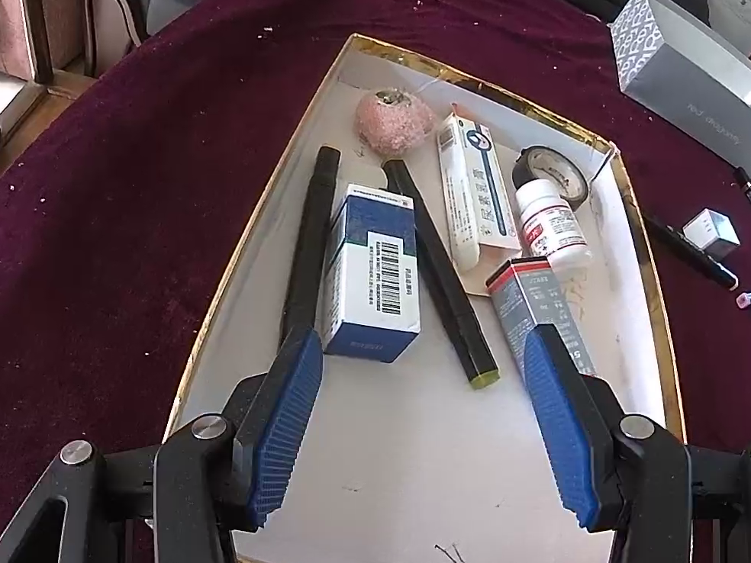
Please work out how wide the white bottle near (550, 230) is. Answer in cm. Roughly 3.4 centimetres.
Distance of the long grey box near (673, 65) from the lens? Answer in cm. Roughly 49.6 centimetres.
